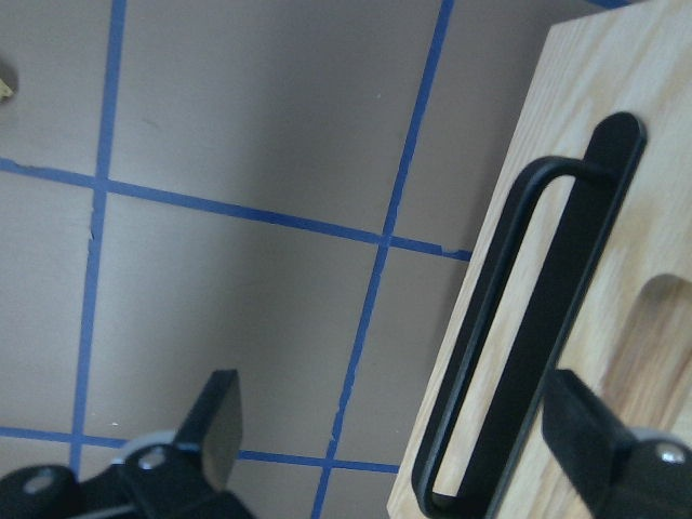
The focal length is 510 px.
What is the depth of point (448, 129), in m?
0.431
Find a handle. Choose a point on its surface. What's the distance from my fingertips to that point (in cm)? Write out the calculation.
Where the fingertips would meet: at (391, 380), depth ~ 15.9 cm
Handle: at (603, 173), depth ~ 22.5 cm
Ahead = object depth - fingertip depth = 22.5 - 15.9 = 6.6 cm
Right of the fingertips ~ 9.9 cm
Down from the fingertips ~ -7.6 cm
Total distance = sqrt(ahead**2 + right**2 + down**2) = sqrt(6.6**2 + 9.9**2 + (-7.6)**2) = 14.1 cm
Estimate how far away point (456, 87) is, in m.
0.421
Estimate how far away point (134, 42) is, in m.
0.376
